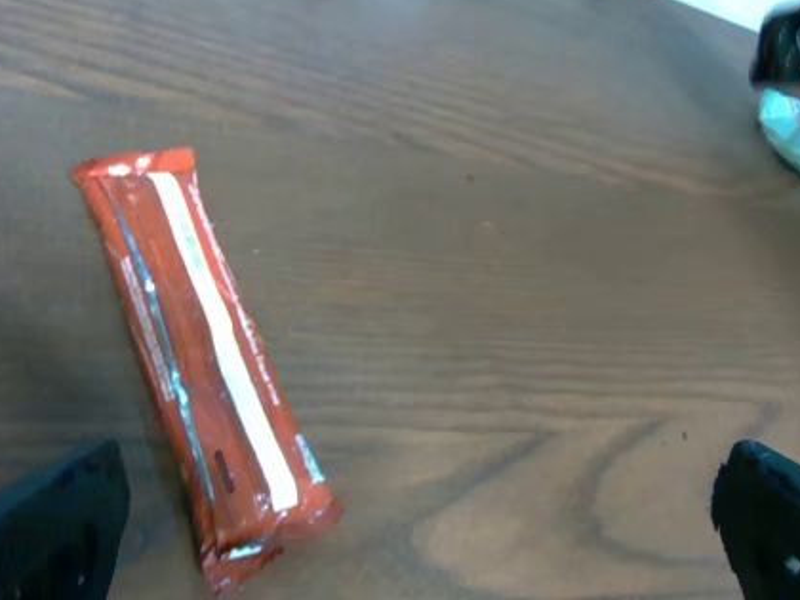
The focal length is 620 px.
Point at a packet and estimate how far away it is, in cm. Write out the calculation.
Position in the image: (263, 503)
Edges: (147, 378), (261, 341)
Size in the image = √((261 − 147)² + (378 − 341)²) = 120 px
True size ≈ 4.3 cm
Depth = focal length × true size / size in the image = 620 × 4.3 / 120 = 22.2 cm
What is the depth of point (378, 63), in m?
0.411
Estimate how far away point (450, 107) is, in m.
0.422
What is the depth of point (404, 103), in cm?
39.9
